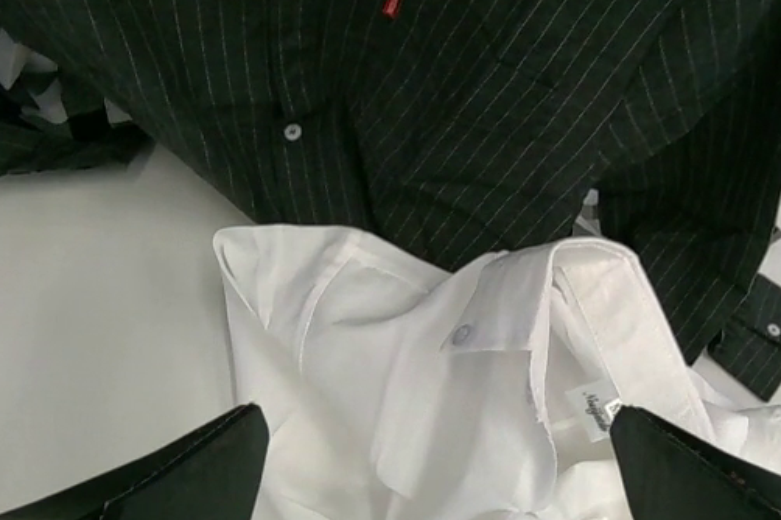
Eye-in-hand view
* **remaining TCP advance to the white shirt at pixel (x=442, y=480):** 0.07m
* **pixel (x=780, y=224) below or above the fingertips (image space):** above
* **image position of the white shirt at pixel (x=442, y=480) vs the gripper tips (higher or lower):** lower
